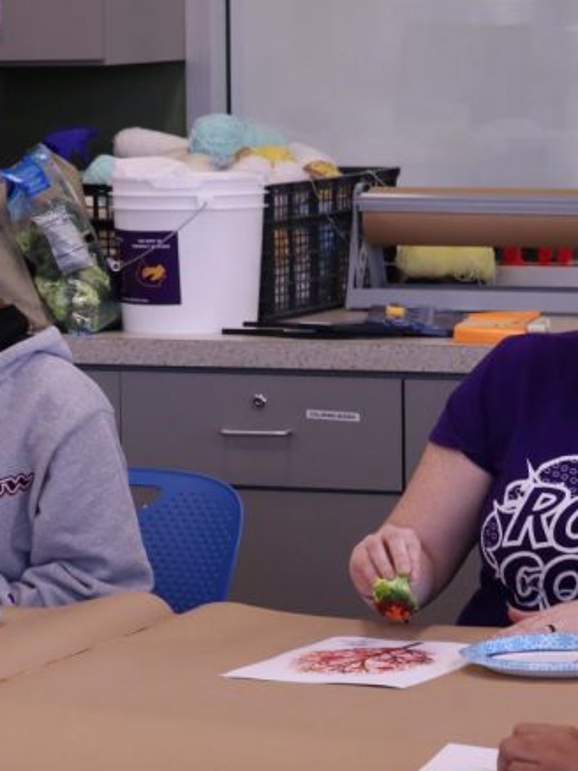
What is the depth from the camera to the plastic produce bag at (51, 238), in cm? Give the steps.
Edges: (34, 147), (96, 333)
Physical size parallel to the image plane ≈ 36.6 cm
Size in pixels = √((96 − 34)² + (333 − 147)²) = 196 px
Focal length ≈ 3940 px
Distance = focal length × physical size / size in pixels = 3940 × 36.6 / 196 = 735.7 cm
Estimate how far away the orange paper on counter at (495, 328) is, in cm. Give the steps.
Edges: (452, 329), (532, 327)
Physical size parallel to the image plane ≈ 14.0 cm
Size in pixels = √((532 − 452)² + (329 − 327)²) = 80 px
Distance = focal length × physical size / size in pixels = 3940 × 14.0 / 80 = 689.5 cm
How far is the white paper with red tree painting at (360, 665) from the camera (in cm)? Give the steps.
Edges: (226, 674), (467, 644)
Physical size parallel to the image plane ≈ 26.3 cm
Size in pixels = √((467 − 226)² + (674 − 644)²) = 243 px
Distance = focal length × physical size / size in pixels = 3940 × 26.3 / 243 = 426.4 cm
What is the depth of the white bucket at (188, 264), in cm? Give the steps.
Edges: (188, 173), (188, 337)
Physical size parallel to the image plane ≈ 30.1 cm
Size in pixels = 337 − 173 = 164 px
Distance = focal length × physical size / size in pixels = 3940 × 30.1 / 164 = 723.1 cm
